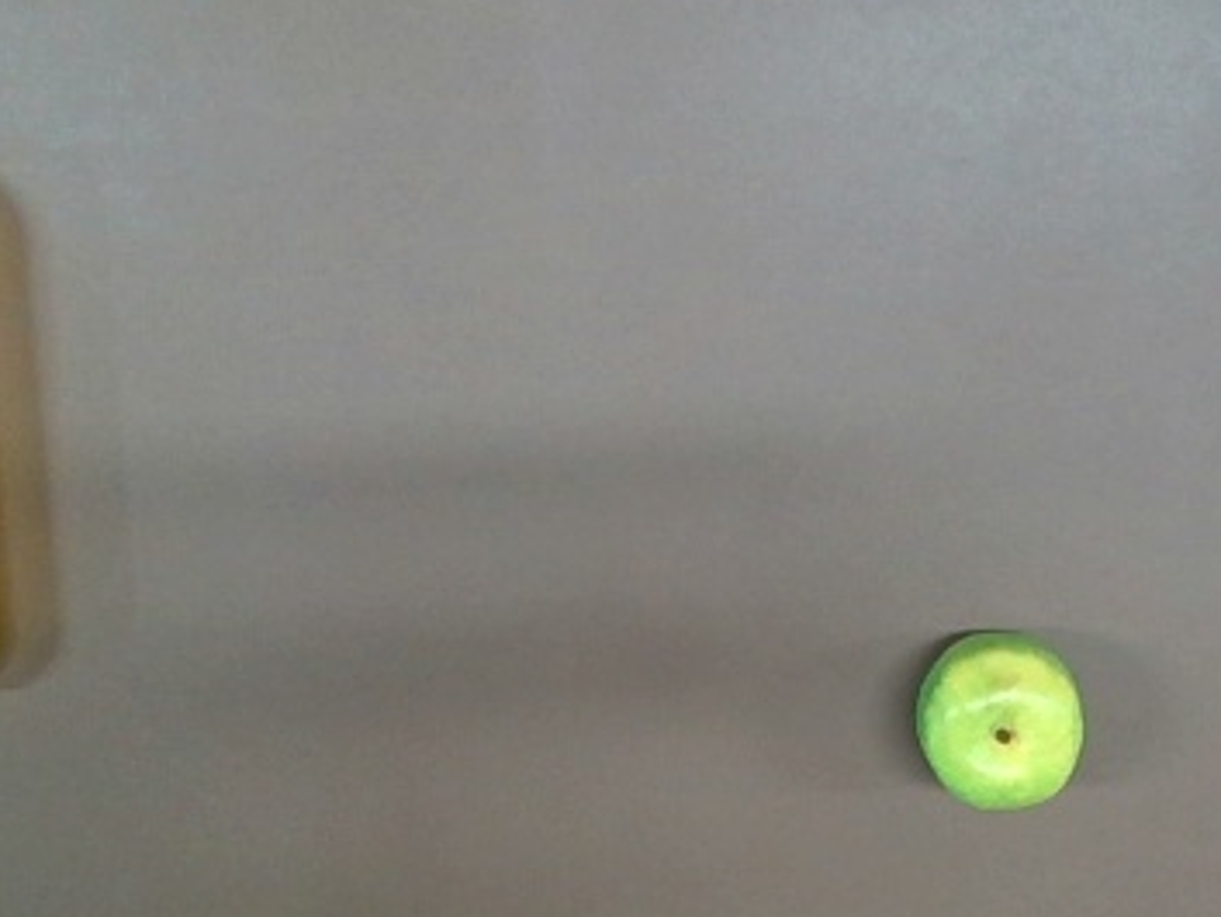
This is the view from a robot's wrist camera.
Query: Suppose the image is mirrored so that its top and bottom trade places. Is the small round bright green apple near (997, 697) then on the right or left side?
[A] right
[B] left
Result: [A]
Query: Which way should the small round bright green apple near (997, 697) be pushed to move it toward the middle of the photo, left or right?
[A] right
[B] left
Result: [B]
